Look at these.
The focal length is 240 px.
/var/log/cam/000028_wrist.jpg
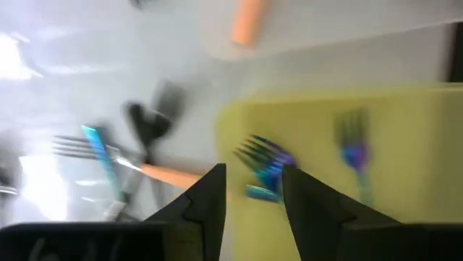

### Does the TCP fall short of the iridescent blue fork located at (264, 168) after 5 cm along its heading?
Yes

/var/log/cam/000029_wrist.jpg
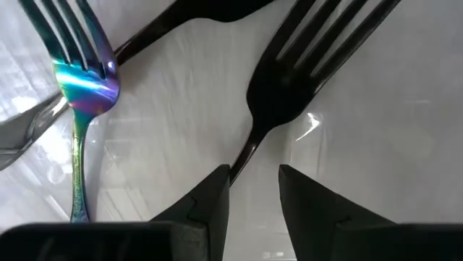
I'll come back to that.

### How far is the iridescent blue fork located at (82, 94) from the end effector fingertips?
7.7 cm

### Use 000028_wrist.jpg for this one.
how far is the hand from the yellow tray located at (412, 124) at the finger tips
17.8 cm

